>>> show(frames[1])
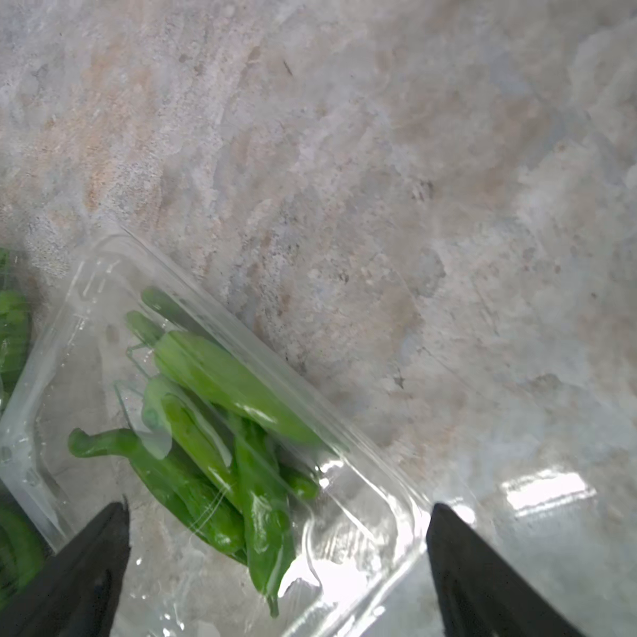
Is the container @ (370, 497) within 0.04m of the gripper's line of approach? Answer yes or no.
No
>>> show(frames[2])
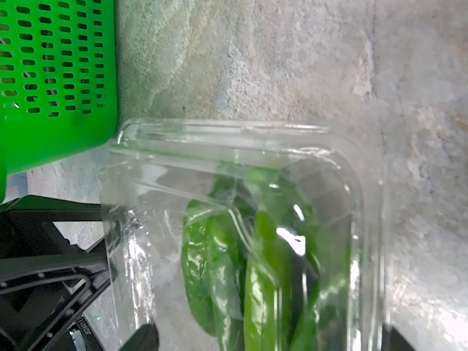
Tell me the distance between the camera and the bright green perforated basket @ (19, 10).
0.189m
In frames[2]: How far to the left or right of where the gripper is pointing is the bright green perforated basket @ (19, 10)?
0.158m left
